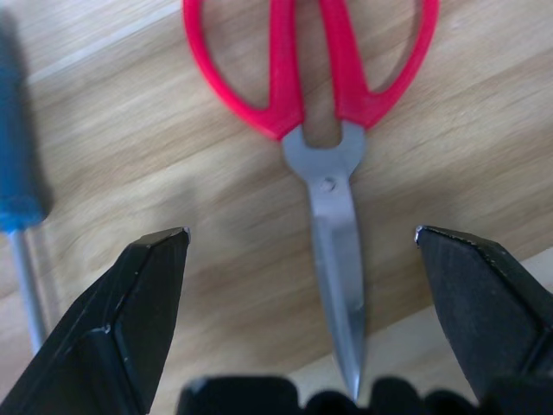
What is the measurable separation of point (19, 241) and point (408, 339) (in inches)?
5.34

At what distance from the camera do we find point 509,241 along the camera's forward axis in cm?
10.5

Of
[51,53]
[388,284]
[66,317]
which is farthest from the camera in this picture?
[51,53]

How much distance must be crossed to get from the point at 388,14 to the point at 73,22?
121 millimetres

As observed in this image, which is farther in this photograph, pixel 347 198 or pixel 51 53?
pixel 51 53

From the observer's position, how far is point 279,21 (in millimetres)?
115

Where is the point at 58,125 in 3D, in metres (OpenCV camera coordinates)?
(-0.083, -0.032, 0.129)

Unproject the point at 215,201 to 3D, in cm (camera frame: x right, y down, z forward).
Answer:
(-2.1, -0.3, 11.7)

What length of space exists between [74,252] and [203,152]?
0.193 ft

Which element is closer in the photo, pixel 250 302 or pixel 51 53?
pixel 250 302

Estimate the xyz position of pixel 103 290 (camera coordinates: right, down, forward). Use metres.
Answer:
(-0.034, 0.016, 0.067)

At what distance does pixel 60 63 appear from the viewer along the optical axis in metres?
0.133

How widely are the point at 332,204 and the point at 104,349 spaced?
7.2 cm

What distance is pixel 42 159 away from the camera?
12.8 cm

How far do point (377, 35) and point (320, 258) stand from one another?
0.079m

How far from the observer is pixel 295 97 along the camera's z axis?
11.1 cm

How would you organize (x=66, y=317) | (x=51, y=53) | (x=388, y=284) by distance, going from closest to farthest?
1. (x=66, y=317)
2. (x=388, y=284)
3. (x=51, y=53)

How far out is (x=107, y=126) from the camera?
127mm

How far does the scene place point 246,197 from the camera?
0.381ft

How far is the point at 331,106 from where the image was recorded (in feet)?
0.379

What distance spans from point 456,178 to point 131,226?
0.111 meters

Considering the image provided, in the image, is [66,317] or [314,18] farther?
[314,18]

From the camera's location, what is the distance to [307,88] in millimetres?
117
